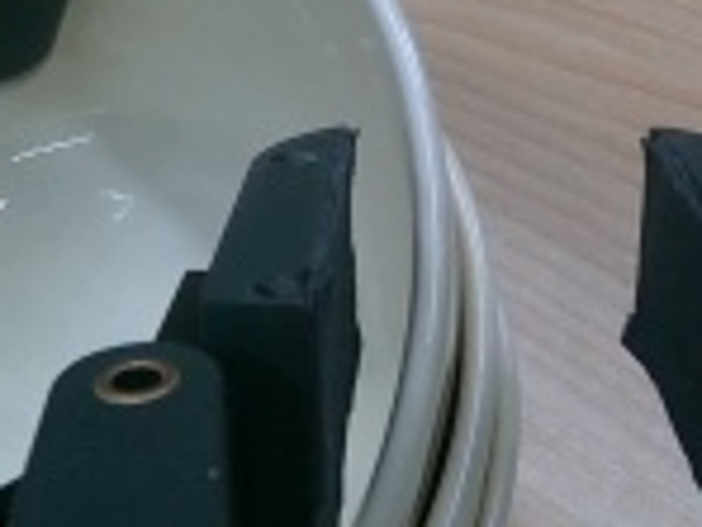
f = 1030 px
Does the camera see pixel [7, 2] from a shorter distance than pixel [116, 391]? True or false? False
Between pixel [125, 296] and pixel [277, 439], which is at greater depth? pixel [125, 296]
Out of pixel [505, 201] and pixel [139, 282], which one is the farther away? pixel [505, 201]
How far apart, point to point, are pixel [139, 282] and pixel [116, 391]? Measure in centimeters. 11
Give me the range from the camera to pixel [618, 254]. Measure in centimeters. 21
